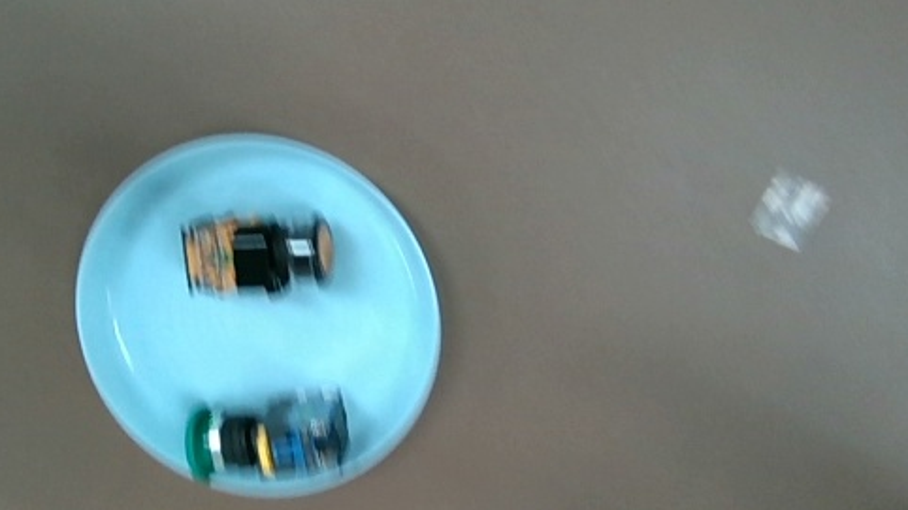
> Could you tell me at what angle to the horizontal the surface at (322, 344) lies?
1 deg
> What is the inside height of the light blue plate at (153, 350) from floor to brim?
17 mm
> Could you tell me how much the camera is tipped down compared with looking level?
78 deg
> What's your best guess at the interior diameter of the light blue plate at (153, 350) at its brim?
179 mm
